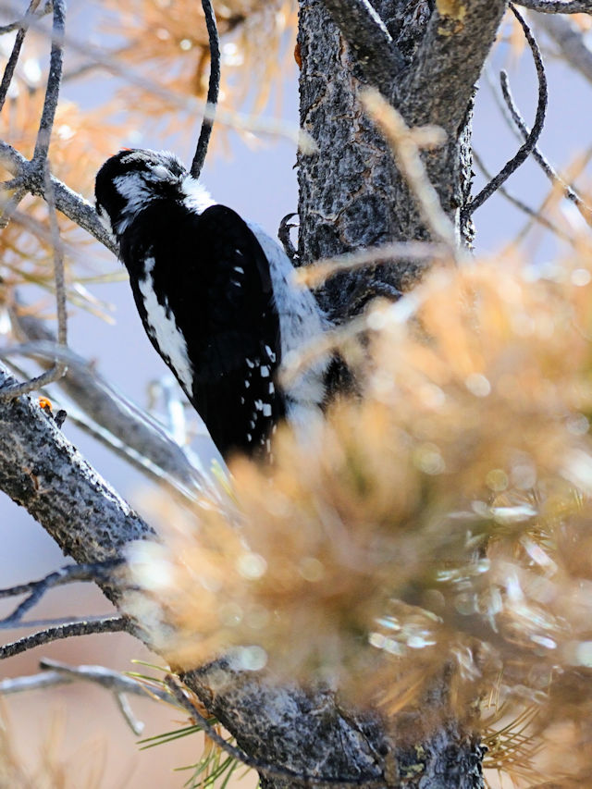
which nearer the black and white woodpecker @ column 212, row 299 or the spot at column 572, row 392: The spot at column 572, row 392
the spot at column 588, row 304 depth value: 0.354 m
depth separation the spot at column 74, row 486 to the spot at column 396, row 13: 0.078 m
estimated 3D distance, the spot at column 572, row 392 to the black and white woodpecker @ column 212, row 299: 0.294 m
